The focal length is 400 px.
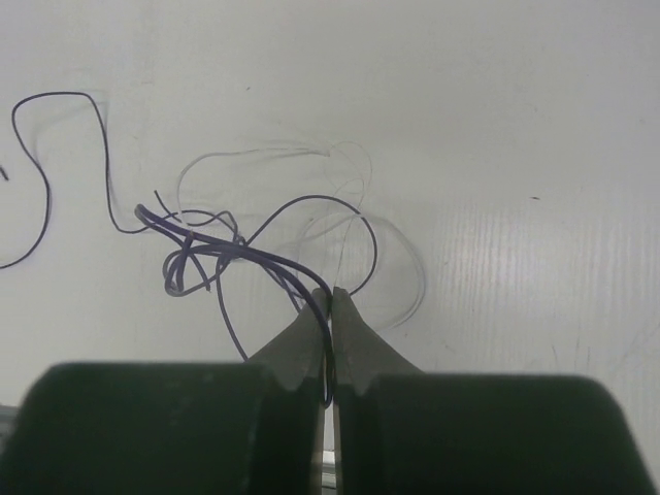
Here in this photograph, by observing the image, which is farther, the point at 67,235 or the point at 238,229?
the point at 67,235

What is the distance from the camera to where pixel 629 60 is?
0.270m

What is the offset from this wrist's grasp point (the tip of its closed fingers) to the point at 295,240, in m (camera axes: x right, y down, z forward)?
(-0.029, -0.022, 0.152)

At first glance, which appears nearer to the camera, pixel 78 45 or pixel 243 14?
pixel 243 14

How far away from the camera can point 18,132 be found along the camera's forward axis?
34.6cm

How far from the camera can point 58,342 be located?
1.089ft

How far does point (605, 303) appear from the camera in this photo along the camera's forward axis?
10.33 inches

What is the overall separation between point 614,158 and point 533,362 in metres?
0.145

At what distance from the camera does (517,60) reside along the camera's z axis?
0.282m

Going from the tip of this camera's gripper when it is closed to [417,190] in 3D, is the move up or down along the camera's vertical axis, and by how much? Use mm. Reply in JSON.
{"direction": "up", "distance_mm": 57}

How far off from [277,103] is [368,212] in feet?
0.361

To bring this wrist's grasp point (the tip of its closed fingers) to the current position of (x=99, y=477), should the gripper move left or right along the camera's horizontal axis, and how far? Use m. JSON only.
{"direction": "left", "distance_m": 0.016}

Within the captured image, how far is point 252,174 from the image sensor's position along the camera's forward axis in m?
0.310

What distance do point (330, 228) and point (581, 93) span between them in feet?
0.632

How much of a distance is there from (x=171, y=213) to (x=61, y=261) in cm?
10.9

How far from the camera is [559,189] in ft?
0.892

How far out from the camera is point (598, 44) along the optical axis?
0.274m

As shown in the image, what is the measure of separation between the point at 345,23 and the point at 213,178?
0.154 meters

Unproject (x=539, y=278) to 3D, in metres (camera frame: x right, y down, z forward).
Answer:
(0.136, 0.022, 0.270)

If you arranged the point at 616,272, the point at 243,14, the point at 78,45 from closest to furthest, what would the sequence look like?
1. the point at 616,272
2. the point at 243,14
3. the point at 78,45

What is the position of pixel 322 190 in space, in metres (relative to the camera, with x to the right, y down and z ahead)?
(-0.011, -0.041, 0.300)

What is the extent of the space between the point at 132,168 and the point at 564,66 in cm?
33.1

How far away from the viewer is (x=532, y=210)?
10.79 inches

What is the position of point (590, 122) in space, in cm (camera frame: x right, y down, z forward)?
(16.9, -8.3, 27.2)

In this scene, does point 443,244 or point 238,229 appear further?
point 238,229

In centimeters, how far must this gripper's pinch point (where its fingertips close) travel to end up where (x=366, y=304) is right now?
14.4

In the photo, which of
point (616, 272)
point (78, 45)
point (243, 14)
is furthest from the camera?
point (78, 45)
